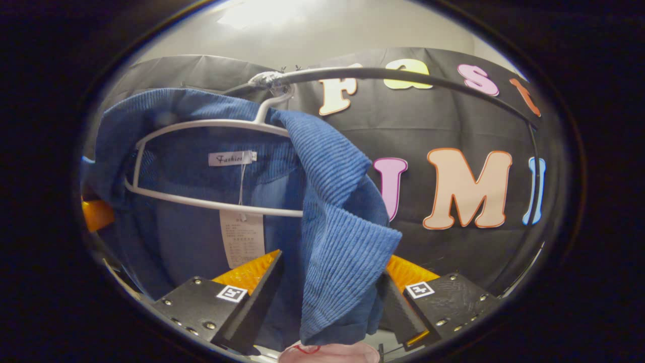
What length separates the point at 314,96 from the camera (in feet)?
2.653

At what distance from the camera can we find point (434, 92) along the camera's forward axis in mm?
431

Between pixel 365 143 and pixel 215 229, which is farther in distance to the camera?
pixel 365 143

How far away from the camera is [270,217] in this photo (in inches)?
6.13

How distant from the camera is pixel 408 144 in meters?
0.505

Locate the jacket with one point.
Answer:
(332, 237)

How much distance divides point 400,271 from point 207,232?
6.99 inches

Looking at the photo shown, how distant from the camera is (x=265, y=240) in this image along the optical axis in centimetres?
15.4

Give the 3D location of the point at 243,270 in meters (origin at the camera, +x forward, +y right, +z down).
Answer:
(0.093, -0.060, 0.072)

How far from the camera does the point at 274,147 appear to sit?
16.5 centimetres

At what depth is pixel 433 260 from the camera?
0.424m

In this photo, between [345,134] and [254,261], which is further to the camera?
[345,134]

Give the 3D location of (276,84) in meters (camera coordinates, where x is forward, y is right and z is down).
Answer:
(0.160, -0.059, -0.144)

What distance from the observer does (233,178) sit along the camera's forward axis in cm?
14.5

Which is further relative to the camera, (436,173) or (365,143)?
(365,143)

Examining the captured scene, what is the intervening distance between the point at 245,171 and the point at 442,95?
2.392 feet

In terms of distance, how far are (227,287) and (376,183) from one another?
0.576 m

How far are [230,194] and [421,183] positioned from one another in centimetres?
54.2
